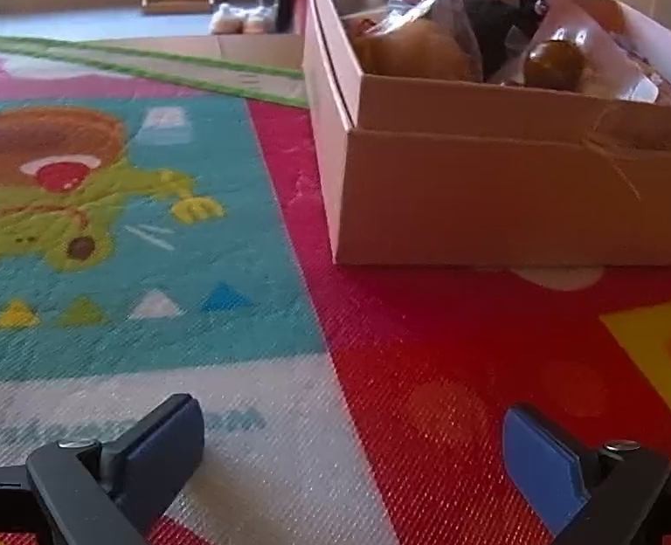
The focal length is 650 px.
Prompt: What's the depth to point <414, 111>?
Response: Roughly 19.2 cm

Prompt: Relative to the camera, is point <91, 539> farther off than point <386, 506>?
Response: No

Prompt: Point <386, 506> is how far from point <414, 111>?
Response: Roughly 11.3 cm

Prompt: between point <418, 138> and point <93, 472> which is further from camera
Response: Point <418, 138>

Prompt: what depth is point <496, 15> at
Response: Roughly 27.1 cm

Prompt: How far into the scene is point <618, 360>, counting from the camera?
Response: Roughly 19.6 cm

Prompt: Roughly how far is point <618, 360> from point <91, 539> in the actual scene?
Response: Roughly 17.3 cm

